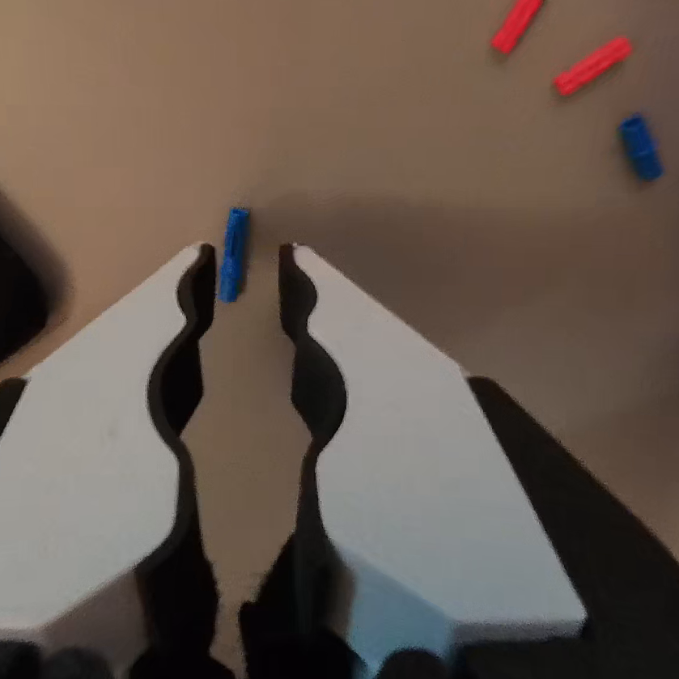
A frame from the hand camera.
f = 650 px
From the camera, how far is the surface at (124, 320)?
4.1 inches
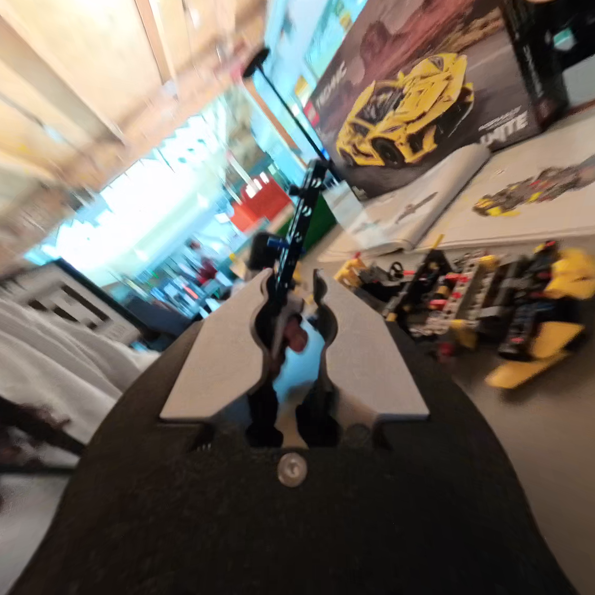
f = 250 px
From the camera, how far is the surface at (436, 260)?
8.7 inches
